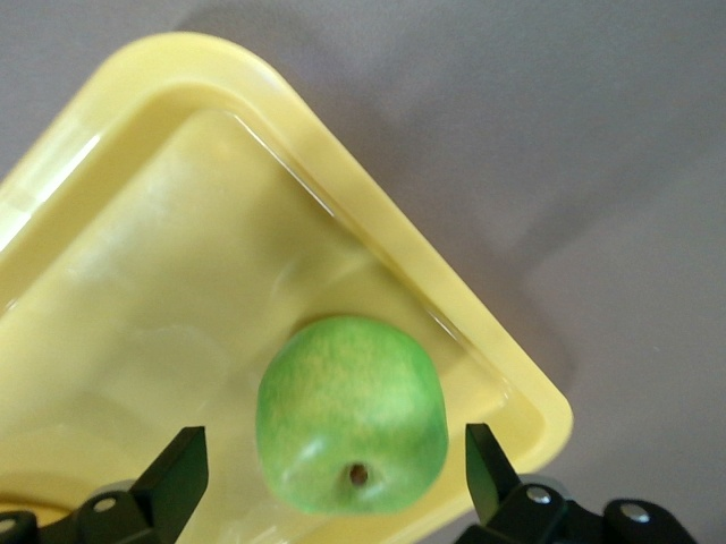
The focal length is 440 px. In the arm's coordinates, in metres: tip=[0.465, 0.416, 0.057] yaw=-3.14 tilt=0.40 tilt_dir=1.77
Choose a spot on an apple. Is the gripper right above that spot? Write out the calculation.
Apple: at (354, 436)
Going straight down, the gripper lands at: (336, 433)
Gap right in the image ≈ 0.007 m
Gap up in the image ≈ 0.006 m
Image right, in the arm's axes = (cos(yaw), sin(yaw)) = (cos(-3.14), sin(-3.14)) = (-1.000, -0.002)
Image up, in the arm's axes = (-sin(yaw), cos(yaw)) = (0.002, -1.000)
Move = gap right × image right + gap up × image up = 0.007 × (-1.000, -0.002) + 0.006 × (0.002, -1.000) = (-0.007, -0.006) m
Target = tip + move = (0.465, 0.416) + (-0.007, -0.006) = (0.458, 0.410) m
Distance to move = √((-0.007)² + (-0.006)²) = 0.009 m
Lined up (within 0.02 m)? 0.009 < 0.02, so yes
